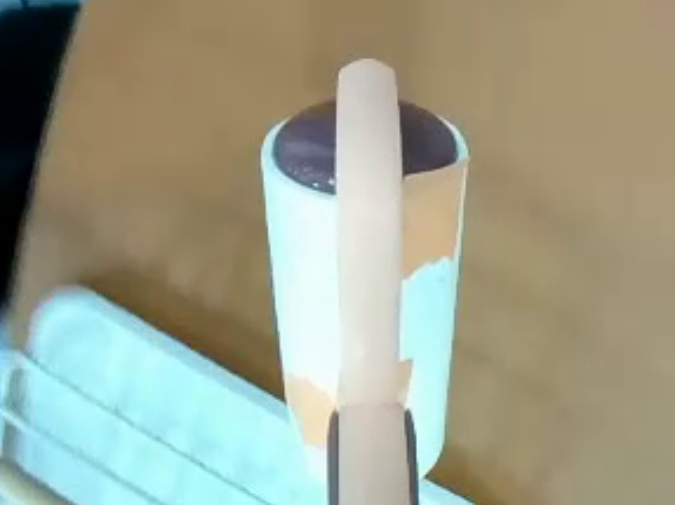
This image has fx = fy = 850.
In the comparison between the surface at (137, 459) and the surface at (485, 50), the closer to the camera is the surface at (485, 50).
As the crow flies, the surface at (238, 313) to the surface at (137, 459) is 113 mm.
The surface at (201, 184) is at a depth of 421 mm.
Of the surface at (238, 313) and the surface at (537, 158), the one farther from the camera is the surface at (238, 313).
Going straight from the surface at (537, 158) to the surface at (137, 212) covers 208 mm.
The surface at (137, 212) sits 441 mm from the camera.
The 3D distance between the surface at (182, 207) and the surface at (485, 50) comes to 173 mm.
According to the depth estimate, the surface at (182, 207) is 430 mm from the camera.
